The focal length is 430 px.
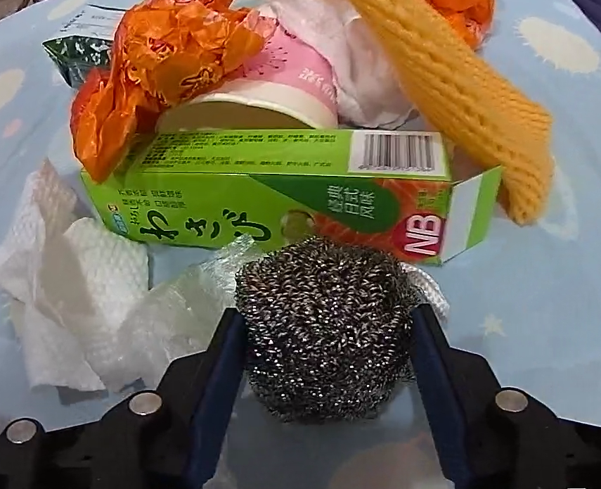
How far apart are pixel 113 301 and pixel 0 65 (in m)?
0.342

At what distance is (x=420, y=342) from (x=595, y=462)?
0.054 meters

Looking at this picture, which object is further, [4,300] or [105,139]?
[4,300]

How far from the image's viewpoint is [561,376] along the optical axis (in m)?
0.137

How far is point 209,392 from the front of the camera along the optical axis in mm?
87

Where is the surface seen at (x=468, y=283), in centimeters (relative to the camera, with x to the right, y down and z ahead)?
(6.6, 1.6, 16.2)

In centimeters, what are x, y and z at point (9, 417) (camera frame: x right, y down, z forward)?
(-13.2, 8.0, 15.4)

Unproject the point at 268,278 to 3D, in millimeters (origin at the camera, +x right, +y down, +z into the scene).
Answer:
(-9, 10, 126)

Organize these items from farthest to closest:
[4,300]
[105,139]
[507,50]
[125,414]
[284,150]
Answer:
[507,50], [4,300], [284,150], [105,139], [125,414]

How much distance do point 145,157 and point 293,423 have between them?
0.379 feet

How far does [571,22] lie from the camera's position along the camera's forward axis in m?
0.249

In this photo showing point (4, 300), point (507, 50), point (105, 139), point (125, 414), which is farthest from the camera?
point (507, 50)

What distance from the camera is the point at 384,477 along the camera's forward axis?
0.131 metres

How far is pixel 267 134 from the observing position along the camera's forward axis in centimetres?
16.5

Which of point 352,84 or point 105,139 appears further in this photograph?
point 352,84

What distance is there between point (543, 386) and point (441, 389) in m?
0.080

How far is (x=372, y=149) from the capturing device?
15.2 cm

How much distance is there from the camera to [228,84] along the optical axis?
16.5 cm

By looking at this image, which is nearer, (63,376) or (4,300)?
(63,376)

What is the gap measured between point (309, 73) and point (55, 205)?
12.3 centimetres

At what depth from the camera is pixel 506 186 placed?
0.163 metres

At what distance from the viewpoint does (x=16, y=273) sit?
0.593 ft

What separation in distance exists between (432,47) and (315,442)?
0.447 feet
